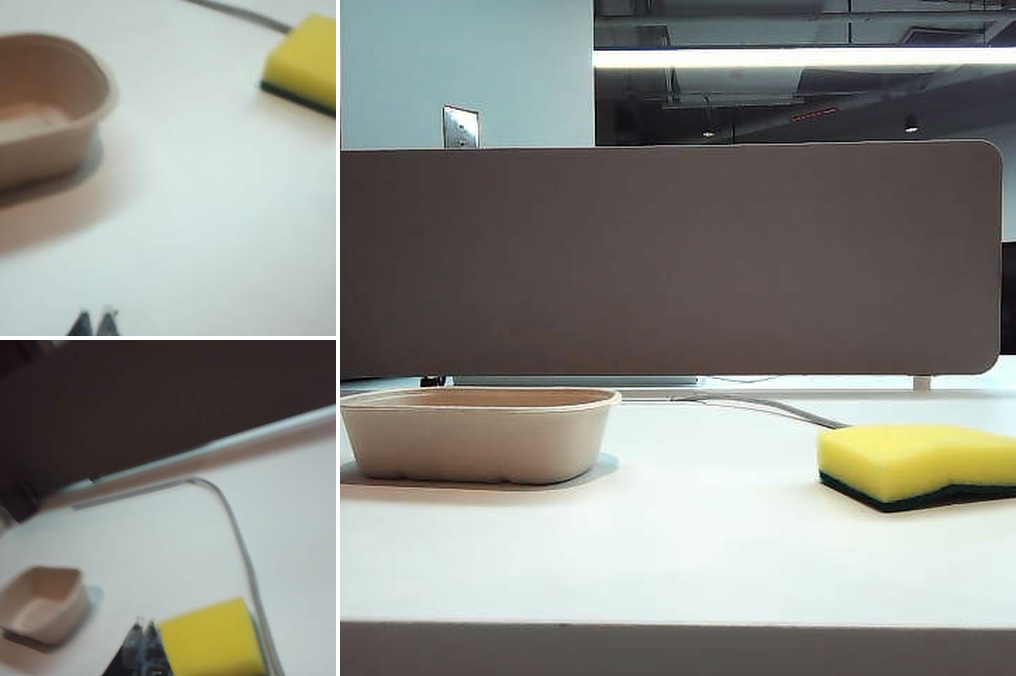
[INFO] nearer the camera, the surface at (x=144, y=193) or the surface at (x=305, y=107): the surface at (x=144, y=193)
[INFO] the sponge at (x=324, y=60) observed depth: 35.2 cm
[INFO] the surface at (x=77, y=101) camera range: 29.9 cm
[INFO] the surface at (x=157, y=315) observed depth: 21.6 cm
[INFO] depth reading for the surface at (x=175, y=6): 46.3 cm
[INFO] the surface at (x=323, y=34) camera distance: 38.4 cm
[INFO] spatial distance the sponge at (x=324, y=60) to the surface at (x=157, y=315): 23.2 cm
